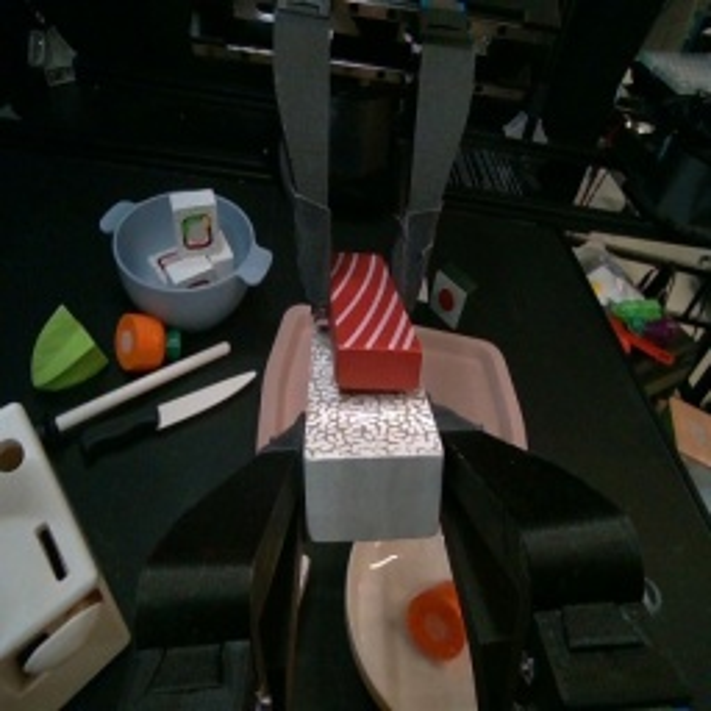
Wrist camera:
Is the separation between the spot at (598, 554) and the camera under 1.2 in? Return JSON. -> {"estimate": false}
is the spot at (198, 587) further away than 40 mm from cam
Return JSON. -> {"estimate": true}
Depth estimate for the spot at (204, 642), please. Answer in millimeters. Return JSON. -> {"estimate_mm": 69}
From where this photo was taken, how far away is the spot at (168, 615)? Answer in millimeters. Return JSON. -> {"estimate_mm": 69}
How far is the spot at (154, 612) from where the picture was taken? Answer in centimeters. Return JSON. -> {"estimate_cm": 7}
